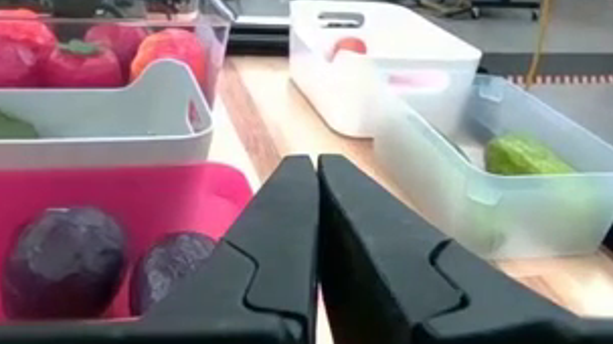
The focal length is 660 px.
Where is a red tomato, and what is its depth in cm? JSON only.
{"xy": [79, 67], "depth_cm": 55.5}
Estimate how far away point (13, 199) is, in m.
0.35
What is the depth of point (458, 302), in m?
0.06
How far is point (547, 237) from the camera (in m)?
0.44
